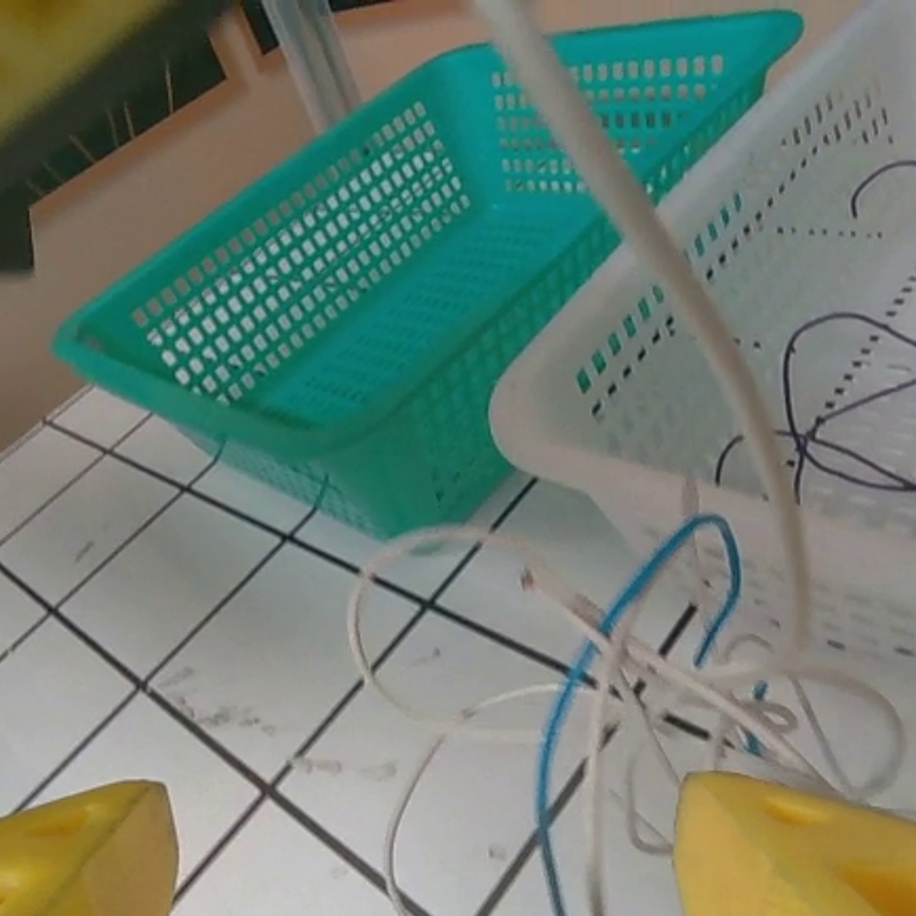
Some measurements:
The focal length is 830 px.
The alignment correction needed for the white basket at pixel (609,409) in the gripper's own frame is 6.8 centimeters right and 2.5 centimeters down.
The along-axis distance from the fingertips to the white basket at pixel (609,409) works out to 20.9 centimeters.
